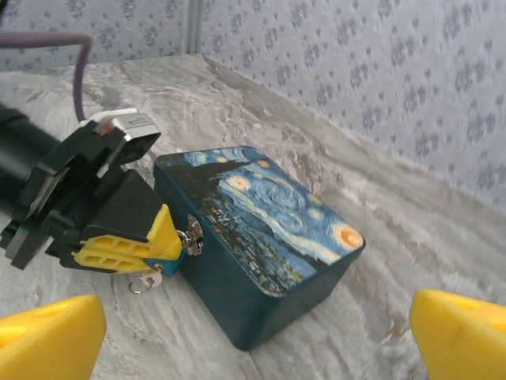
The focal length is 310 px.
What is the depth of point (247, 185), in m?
0.293
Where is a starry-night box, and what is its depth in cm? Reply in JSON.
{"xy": [278, 251], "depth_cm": 23.2}
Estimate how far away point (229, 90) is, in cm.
67.7
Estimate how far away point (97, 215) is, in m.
0.185
